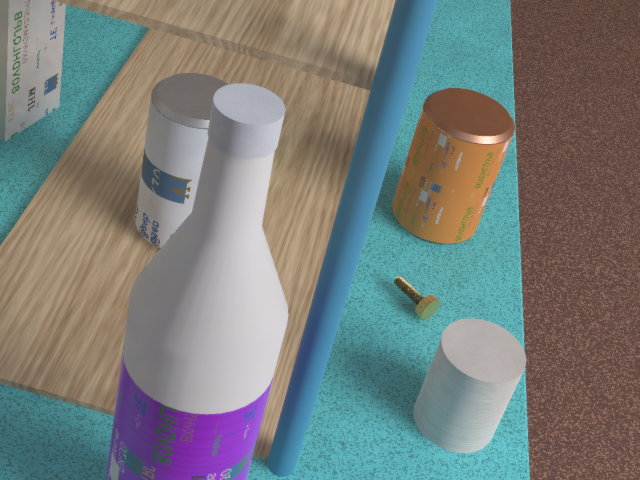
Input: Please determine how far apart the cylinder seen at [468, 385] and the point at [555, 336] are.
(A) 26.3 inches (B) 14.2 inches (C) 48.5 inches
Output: (C) 48.5 inches
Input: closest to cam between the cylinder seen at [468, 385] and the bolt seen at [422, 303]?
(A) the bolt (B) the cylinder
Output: (B) the cylinder
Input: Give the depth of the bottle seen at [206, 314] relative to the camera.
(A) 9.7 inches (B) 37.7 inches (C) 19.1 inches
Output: (C) 19.1 inches
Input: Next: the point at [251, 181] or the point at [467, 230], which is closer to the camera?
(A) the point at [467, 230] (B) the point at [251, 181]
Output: (B) the point at [251, 181]
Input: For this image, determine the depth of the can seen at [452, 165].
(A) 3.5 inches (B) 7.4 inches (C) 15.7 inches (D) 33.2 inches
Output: (D) 33.2 inches
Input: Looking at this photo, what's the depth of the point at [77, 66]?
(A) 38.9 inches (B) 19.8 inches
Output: (A) 38.9 inches
